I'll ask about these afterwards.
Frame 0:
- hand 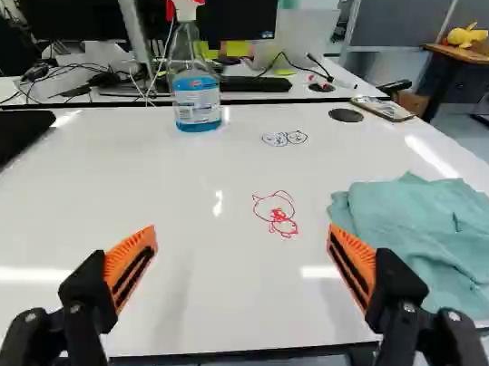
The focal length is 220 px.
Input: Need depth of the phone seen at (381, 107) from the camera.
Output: around 61.5 cm
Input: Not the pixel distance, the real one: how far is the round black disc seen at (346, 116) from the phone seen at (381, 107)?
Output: around 11.9 cm
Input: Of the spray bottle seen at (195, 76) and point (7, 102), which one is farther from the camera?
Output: point (7, 102)
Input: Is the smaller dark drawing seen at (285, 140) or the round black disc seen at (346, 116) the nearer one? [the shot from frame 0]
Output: the smaller dark drawing
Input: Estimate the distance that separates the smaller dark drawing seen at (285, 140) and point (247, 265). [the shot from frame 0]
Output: around 31.9 cm
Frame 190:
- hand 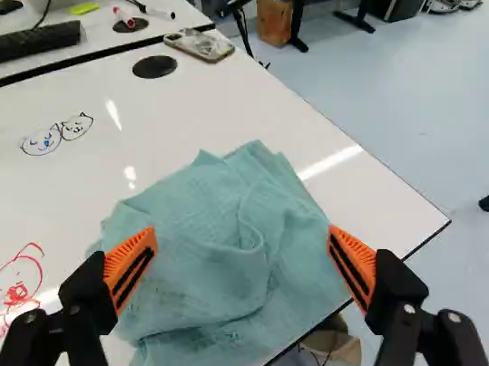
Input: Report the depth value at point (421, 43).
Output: around 226.5 cm
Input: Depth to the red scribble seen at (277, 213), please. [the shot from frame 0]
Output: around 31.8 cm
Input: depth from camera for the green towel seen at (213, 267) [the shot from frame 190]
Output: around 19.2 cm
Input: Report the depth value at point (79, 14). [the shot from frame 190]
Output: around 58.2 cm
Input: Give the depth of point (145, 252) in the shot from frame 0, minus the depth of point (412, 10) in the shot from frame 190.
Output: -241.2 cm
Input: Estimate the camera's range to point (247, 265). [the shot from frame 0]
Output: around 25.0 cm
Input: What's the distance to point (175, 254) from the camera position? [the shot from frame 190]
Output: around 19.7 cm
